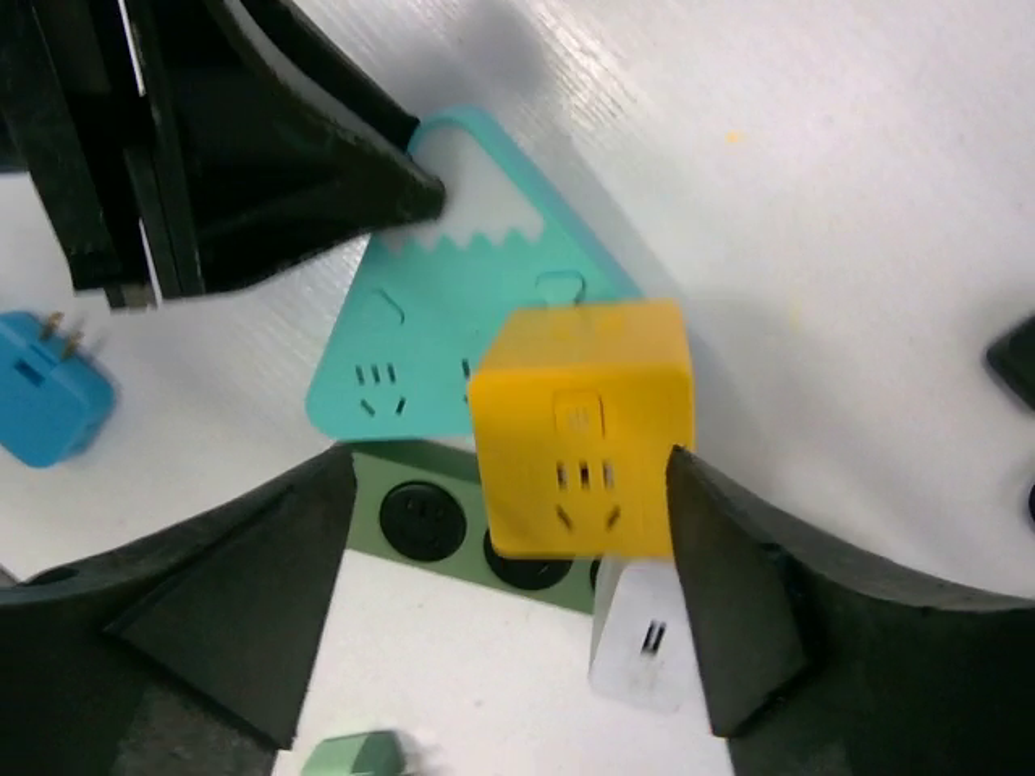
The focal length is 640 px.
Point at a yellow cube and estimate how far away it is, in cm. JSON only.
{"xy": [579, 392], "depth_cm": 16.3}
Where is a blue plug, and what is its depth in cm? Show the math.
Position in the image: (55, 396)
Edges: (58, 316), (58, 461)
Apparent size = 461 - 316 = 145 px
True size ~ 6.8 cm
Depth = focal length * true size / apparent size = 640 * 6.8 / 145 = 30.0 cm
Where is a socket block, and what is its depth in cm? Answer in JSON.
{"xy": [418, 516], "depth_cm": 25.7}
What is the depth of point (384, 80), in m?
0.243
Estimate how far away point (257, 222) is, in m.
0.168
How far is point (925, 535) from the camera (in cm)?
26.1
